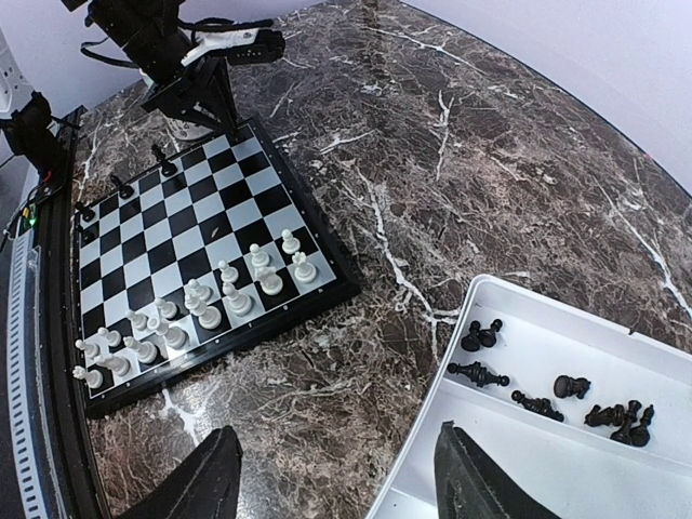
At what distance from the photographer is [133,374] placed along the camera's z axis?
0.281 metres

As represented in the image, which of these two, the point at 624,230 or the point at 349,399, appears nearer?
the point at 349,399

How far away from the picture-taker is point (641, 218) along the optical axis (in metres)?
0.303

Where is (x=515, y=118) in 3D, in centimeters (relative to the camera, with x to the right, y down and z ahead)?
(22.4, -17.7, 40.3)

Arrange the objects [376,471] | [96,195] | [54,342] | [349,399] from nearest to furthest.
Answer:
[376,471] → [349,399] → [54,342] → [96,195]

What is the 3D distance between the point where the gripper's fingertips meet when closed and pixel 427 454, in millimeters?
174

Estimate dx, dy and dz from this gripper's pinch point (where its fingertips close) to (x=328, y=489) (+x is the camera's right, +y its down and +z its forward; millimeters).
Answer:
(-6, 113, 138)

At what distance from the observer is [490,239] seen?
0.319 m

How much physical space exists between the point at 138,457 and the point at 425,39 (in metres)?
0.683

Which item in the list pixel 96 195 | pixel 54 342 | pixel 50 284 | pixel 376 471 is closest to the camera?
pixel 376 471

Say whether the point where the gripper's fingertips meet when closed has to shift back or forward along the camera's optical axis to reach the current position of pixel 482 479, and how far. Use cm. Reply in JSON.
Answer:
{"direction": "back", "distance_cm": 2.7}

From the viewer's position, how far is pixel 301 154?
0.415m

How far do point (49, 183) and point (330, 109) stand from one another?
0.481 m

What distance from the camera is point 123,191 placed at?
1.337ft

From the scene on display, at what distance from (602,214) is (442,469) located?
348 millimetres

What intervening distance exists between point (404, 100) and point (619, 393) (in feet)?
1.334

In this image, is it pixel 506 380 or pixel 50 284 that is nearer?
pixel 506 380

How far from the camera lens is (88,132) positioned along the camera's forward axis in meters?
0.559

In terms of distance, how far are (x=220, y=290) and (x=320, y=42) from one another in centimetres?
48.3

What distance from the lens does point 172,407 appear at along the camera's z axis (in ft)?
0.915

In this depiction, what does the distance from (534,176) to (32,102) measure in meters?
0.701

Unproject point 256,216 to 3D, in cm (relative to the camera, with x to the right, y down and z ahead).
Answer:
(-7.6, -4.2, 35.1)

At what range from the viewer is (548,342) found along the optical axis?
257mm

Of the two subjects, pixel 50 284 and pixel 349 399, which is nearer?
pixel 349 399

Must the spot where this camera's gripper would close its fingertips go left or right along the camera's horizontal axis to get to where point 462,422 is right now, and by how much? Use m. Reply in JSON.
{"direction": "right", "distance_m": 0.090}

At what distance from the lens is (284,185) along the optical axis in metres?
0.369

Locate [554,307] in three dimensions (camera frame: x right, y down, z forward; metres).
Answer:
(0.160, 0.035, 0.238)
